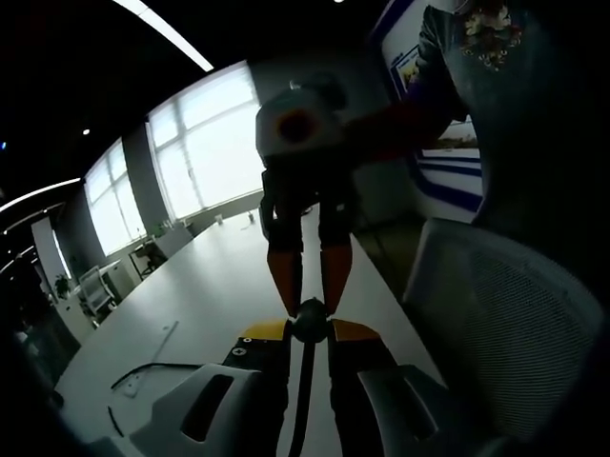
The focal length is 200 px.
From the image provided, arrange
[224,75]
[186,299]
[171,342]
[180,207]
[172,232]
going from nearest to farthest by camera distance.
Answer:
[171,342] → [186,299] → [172,232] → [224,75] → [180,207]

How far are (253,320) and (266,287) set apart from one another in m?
0.136

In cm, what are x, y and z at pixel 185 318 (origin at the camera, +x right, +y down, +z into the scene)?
(-35.3, 25.8, 47.0)

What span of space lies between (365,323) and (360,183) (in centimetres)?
220.3

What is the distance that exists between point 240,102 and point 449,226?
2649 millimetres

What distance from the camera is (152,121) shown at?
2.102m

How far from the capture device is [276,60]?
182.5cm

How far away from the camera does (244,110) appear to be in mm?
2109

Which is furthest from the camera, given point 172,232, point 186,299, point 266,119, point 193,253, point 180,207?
point 180,207

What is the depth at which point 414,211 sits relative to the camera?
2259 mm

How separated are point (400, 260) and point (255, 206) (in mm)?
1779

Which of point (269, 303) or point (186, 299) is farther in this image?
point (186, 299)

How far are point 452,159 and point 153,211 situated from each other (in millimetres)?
3811

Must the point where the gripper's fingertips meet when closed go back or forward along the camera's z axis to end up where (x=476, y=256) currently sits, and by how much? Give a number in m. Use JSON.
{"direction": "forward", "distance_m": 0.070}

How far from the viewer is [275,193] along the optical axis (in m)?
0.174

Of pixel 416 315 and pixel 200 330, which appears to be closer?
pixel 416 315

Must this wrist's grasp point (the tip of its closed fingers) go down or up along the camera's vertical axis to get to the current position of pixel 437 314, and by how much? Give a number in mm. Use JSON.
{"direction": "down", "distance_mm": 71}

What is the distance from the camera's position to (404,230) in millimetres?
2241

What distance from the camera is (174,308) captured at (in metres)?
0.531

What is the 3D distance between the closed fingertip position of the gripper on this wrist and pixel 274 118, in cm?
14.8

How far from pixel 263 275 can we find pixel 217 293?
16.2 centimetres

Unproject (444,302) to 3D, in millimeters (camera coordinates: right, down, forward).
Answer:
(205, 107, 233)

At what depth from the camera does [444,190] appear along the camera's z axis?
1.437 meters

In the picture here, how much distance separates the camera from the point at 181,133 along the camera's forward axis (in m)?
2.194

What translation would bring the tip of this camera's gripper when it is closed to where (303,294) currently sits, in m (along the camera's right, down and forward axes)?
(-0.010, 0.095, 0.347)

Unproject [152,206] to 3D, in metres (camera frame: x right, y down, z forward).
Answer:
(-2.427, -0.385, 2.497)
